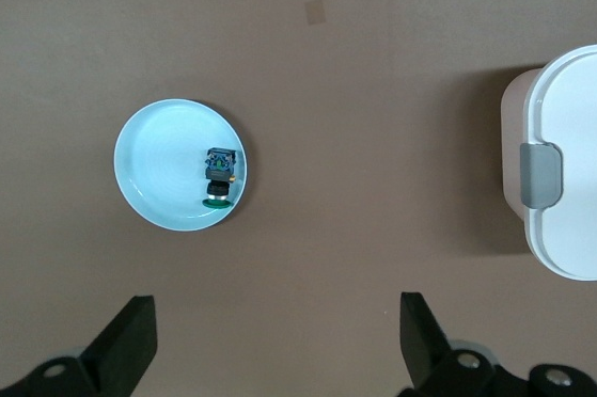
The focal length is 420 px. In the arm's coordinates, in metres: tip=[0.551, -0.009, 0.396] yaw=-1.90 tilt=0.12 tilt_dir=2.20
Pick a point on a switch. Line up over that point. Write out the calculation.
Switch: at (219, 176)
Where the gripper would land: (320, 135)
Offset right in the picture ~ -0.133 m
Offset up in the picture ~ -0.050 m
Picture right, in the arm's axes = (cos(yaw), sin(yaw)) = (cos(-1.90), sin(-1.90)) = (-0.323, -0.946)
Picture up, in the arm's axes = (-sin(yaw), cos(yaw)) = (0.946, -0.323)
Move = offset right * picture right + offset up * picture up = -0.133 * (-0.323, -0.946) + (-0.050) * (0.946, -0.323) = (-0.004, 0.142) m
Goal = tip + move = (0.551, -0.009) + (-0.004, 0.142) = (0.547, 0.133) m
Distance to move = sqrt((-0.004)**2 + 0.142**2) = 0.142 m
Lined up before moving (within 0.02 m)? 0.142 >= 0.02, so no
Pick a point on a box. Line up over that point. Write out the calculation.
Box: at (592, 163)
Where the gripper would land: (320, 135)
Offset right in the picture ~ 0.266 m
Offset up in the picture ~ -0.004 m
Picture right, in the arm's axes = (cos(yaw), sin(yaw)) = (cos(-1.90), sin(-1.90)) = (-0.323, -0.946)
Picture up, in the arm's axes = (-sin(yaw), cos(yaw)) = (0.946, -0.323)
Move = offset right * picture right + offset up * picture up = 0.266 * (-0.323, -0.946) + (-0.004) * (0.946, -0.323) = (-0.090, -0.250) m
Goal = tip + move = (0.551, -0.009) + (-0.090, -0.250) = (0.461, -0.259) m
Distance to move = sqrt((-0.090)**2 + (-0.250)**2) = 0.266 m
Lined up before moving (within 0.02 m)? 0.266 >= 0.02, so no
